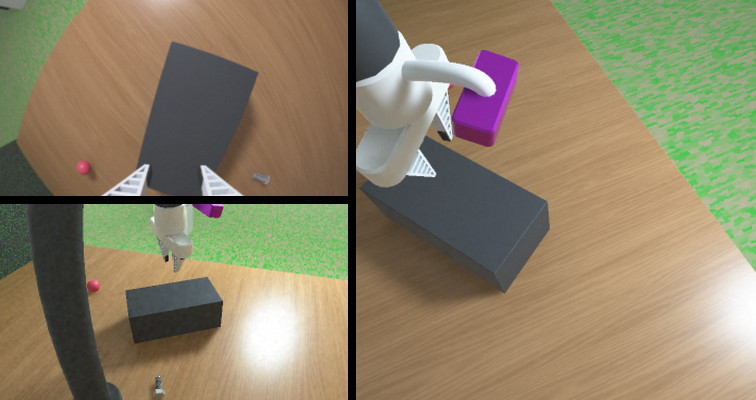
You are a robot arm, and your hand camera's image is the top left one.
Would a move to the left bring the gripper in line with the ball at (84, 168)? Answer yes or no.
Yes.

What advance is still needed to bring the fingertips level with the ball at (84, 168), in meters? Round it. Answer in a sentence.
In the pointing direction, the distance still to close between the jaws and the ball at (84, 168) is 0.15 m.

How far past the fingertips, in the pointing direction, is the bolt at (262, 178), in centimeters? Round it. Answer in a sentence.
Along the gripper's pointing direction, the bolt at (262, 178) lies ahead of the fingertips by 11 cm.

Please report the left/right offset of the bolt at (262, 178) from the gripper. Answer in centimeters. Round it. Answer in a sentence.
The sideways correction needed to align the end effector with the bolt at (262, 178) is 18 cm to the right.

